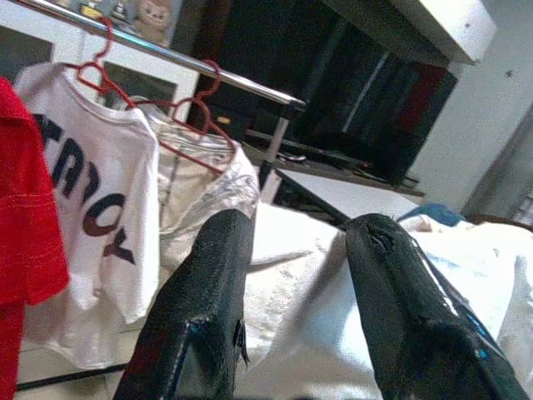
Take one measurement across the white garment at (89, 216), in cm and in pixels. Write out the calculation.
Actual size ≈ 49.2 cm
Edges: (85, 98), (96, 367)
Size in the image = sqrt((96 - 85)^2 + (367 - 98)^2) = 269 px
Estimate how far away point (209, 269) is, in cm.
6.8
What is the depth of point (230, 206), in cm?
65.7
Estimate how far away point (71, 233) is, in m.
0.563
